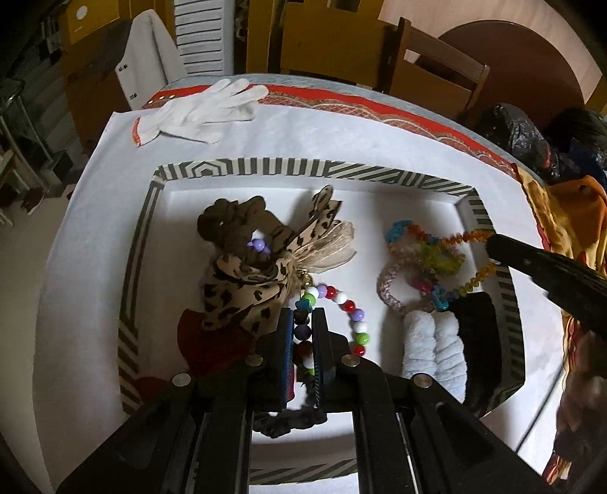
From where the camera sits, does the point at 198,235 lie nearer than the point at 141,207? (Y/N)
N.
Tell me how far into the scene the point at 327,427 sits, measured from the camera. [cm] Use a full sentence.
In camera coordinates, the point at 327,427 has a depth of 13.2 cm.
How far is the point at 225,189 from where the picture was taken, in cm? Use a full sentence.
From the viewpoint of this photo, the point at 225,189 is 19.5 cm away.
